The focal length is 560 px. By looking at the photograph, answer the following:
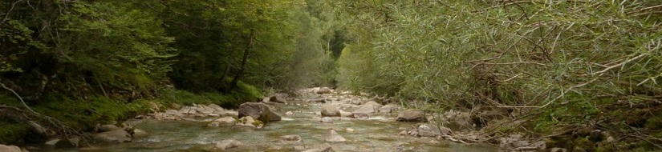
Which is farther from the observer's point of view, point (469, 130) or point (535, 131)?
point (469, 130)

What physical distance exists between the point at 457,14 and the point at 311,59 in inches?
1174

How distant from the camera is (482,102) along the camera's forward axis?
10.1 meters

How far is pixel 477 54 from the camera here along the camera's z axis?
7445 mm

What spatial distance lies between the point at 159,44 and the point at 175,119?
346 cm

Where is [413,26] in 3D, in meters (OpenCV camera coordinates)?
(1.00, -0.60, 6.77)

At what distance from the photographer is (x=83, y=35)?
34.8 feet

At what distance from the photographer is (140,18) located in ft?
41.4

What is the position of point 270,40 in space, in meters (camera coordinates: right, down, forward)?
(-2.80, -1.64, 25.81)

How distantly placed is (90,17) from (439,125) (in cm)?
673

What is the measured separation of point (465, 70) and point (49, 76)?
8.75m

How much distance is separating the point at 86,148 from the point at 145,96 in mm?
8460

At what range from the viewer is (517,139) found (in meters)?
12.2

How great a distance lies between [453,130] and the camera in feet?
50.9

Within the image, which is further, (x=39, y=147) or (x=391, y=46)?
(x=39, y=147)

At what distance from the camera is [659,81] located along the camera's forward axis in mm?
5801

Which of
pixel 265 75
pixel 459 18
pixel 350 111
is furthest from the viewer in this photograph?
pixel 265 75

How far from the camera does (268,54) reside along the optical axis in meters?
26.5

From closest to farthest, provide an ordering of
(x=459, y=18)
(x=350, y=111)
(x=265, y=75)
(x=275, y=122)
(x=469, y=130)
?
(x=459, y=18) → (x=469, y=130) → (x=275, y=122) → (x=350, y=111) → (x=265, y=75)

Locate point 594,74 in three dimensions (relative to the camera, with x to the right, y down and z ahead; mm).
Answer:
(2260, -10, 4824)

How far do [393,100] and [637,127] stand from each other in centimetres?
1835

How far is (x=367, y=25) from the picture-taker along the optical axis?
450 inches

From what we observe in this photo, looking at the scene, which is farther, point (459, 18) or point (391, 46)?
point (391, 46)
